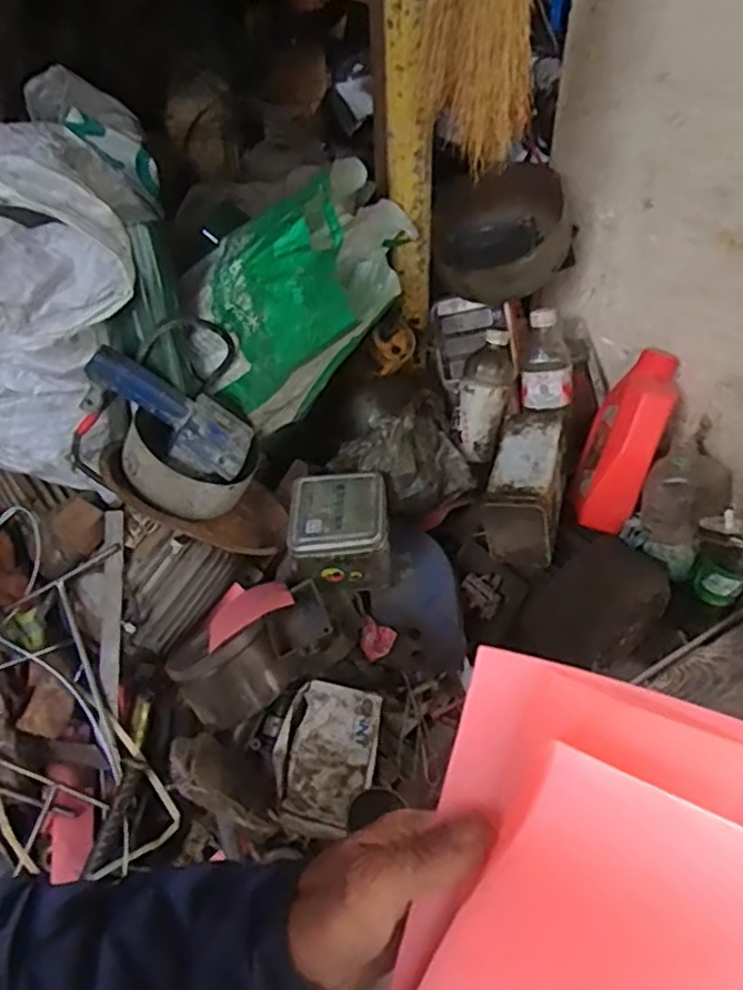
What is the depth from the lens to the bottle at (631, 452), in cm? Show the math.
Edge pixels: (661, 350), (587, 529)
True size parallel to the image plane ≈ 24.0 cm
Apparent size = √((661 − 587)² + (529 − 350)²) = 194 px
Focal length ≈ 700 px
Distance from the camera = focal length × true size ÷ apparent size = 700 × 24.0 ÷ 194 = 86.6 cm
